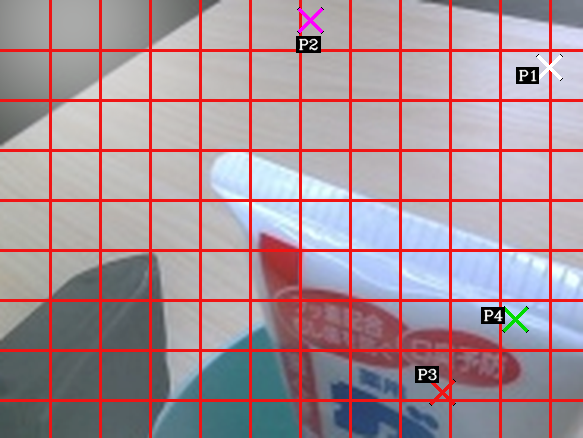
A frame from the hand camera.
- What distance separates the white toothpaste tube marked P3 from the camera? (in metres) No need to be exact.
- 0.08 m
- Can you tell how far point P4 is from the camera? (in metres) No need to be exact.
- 0.07 m
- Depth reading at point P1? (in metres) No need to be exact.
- 0.37 m
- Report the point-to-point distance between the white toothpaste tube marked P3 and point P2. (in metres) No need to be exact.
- 0.44 m
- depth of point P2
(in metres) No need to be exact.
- 0.49 m
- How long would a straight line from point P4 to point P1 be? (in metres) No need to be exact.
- 0.34 m
